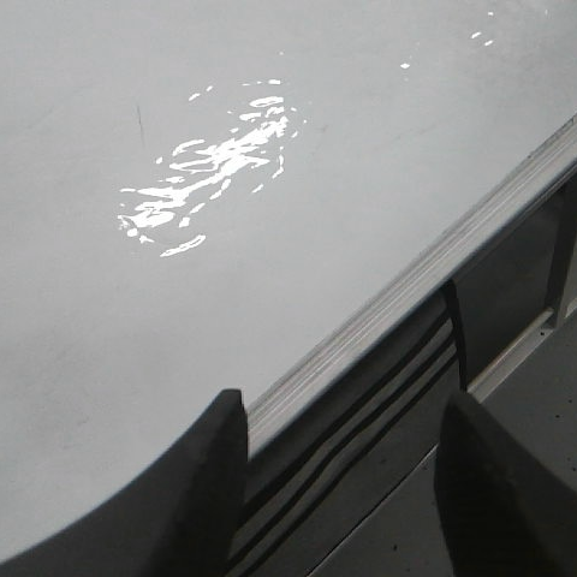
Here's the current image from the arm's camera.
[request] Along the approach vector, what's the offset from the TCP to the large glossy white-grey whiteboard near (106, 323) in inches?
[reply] 4.7
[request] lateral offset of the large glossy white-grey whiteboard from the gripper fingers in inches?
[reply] 3.7 to the left
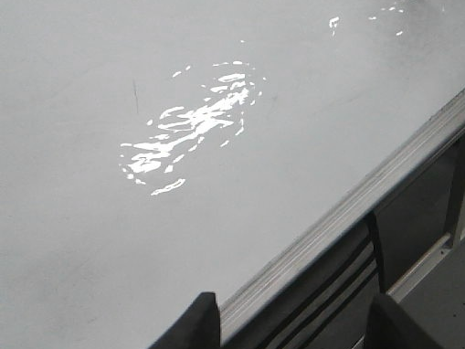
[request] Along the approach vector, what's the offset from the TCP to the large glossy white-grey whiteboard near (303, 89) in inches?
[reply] 7.5
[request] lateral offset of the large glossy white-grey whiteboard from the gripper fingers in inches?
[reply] 0.4 to the right
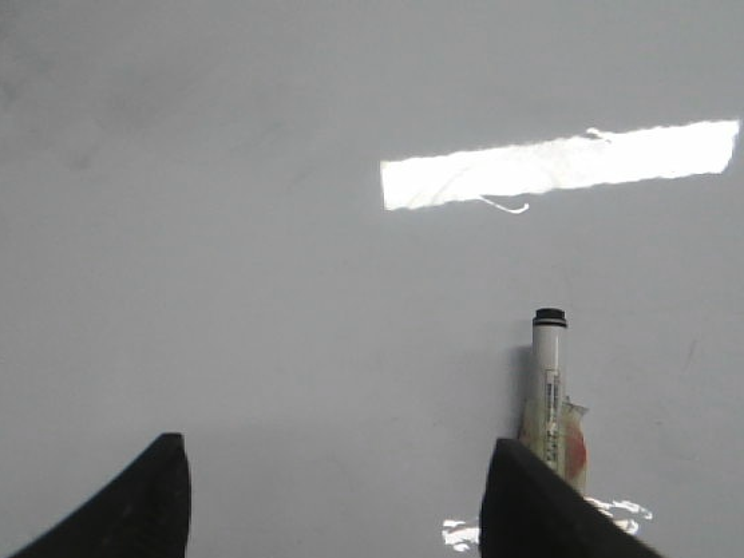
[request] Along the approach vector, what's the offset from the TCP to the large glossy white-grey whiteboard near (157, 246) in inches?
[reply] 9.3
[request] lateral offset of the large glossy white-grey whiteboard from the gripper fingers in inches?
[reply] 3.6 to the left
